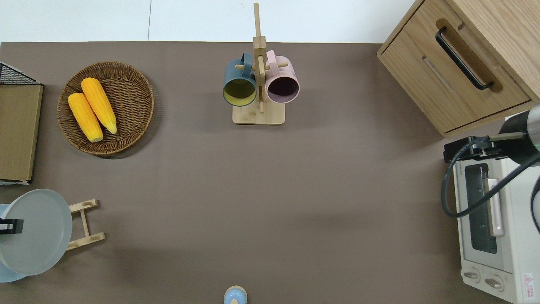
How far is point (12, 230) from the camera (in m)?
0.527
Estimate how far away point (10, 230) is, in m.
0.528
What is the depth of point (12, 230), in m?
0.527
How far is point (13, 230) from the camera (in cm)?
52.8
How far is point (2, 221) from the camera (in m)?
0.555
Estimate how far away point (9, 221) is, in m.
0.538
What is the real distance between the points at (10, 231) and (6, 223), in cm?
2.2
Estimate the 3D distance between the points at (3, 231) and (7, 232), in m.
0.038
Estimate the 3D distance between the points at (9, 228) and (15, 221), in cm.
1.5
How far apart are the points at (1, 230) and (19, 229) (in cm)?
4.7
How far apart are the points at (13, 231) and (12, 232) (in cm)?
0.2
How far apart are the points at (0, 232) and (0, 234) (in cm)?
0.6
